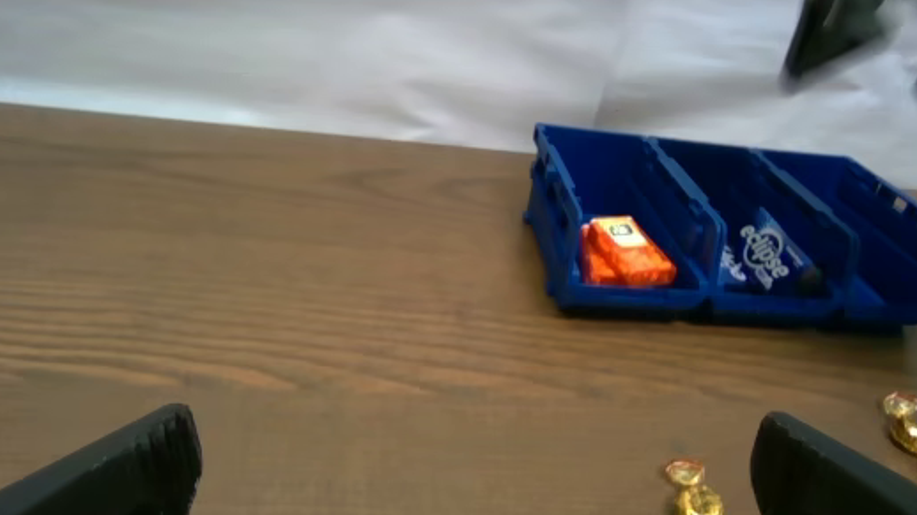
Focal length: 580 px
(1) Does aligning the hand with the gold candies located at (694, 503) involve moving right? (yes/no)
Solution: Yes
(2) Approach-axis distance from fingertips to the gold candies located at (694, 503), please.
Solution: About 0.127 meters, forward only.
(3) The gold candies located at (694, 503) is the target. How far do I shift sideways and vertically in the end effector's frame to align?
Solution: It's 0.105 meters right and 0.169 meters down in the gripper's frame.
